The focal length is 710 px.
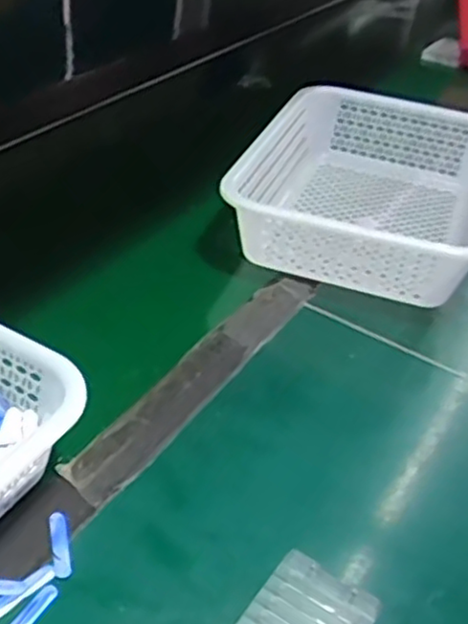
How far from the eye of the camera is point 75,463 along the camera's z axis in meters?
0.501

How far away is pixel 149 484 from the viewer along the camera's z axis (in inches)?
19.48

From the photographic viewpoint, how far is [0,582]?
41.1 centimetres

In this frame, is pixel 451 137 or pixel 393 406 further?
pixel 451 137

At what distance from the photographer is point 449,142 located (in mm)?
968

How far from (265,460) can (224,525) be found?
0.076m

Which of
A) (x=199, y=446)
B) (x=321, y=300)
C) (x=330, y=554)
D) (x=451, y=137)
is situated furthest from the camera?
(x=451, y=137)

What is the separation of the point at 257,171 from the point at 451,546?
0.428m

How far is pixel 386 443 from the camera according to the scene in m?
0.577

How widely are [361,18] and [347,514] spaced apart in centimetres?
190.8

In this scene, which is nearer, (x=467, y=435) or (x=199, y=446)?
(x=199, y=446)

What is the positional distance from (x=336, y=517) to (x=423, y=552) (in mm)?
64

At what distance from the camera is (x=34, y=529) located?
449mm

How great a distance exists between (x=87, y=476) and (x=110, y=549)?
0.222 ft

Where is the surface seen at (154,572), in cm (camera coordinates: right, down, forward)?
(-5.1, 16.8, 43.6)

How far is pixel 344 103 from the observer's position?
0.985 metres

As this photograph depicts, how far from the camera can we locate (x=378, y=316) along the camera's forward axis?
2.357 feet

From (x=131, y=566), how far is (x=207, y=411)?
0.157 meters

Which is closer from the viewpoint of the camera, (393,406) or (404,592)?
(404,592)

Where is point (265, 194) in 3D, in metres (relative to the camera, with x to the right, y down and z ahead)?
(0.033, -0.121, 0.771)

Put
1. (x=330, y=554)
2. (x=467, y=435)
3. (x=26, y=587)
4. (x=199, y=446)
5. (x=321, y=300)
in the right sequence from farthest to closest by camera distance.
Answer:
(x=321, y=300), (x=467, y=435), (x=199, y=446), (x=330, y=554), (x=26, y=587)

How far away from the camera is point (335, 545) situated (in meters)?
0.474

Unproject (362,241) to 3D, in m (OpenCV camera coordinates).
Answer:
(0.117, -0.063, 0.671)
